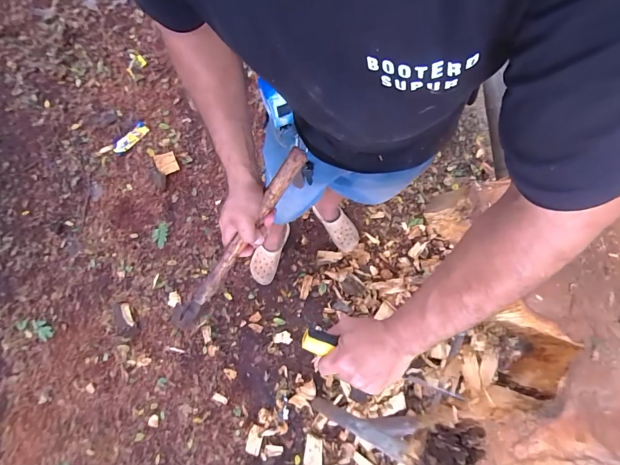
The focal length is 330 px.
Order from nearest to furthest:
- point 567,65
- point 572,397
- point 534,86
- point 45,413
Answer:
point 567,65, point 534,86, point 572,397, point 45,413

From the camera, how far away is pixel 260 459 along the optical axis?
1.250m

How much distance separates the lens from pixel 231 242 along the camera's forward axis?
50.5cm

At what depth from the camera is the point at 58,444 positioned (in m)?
1.256

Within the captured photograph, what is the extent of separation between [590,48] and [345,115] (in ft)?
0.780

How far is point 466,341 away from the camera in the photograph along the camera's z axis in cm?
48.7

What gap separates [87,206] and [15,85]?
0.680 metres

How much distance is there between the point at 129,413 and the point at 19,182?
43.48 inches

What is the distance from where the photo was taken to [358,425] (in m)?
0.975

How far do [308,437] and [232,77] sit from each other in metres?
1.277

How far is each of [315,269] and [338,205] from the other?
11.28 inches

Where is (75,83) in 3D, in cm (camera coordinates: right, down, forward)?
(-110.3, -69.9, 154.0)

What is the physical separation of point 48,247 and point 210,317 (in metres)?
0.766

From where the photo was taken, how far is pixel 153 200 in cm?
144.1

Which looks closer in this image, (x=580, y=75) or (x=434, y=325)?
(x=580, y=75)

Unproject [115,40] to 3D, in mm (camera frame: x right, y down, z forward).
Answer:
(-946, -934, 1594)

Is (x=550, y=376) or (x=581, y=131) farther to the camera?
(x=550, y=376)

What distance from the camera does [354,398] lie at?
1.259m

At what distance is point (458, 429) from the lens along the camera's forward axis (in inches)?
16.98

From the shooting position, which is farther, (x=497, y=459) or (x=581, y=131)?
(x=497, y=459)

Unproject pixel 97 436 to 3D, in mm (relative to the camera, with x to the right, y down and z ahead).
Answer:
(-815, 781, 1254)

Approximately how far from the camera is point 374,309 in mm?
1321

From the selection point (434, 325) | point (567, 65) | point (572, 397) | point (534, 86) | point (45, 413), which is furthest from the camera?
point (45, 413)
